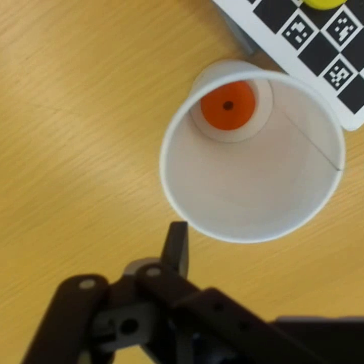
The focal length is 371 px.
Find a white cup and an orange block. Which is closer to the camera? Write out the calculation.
White cup: pixel (253, 197), depth ≈ 22.0 cm
Orange block: pixel (218, 112), depth ≈ 26.6 cm
Comparison: 22.0 < 26.6
Closer: white cup
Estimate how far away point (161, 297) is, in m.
0.103
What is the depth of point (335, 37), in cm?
23.5
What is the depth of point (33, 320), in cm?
36.9
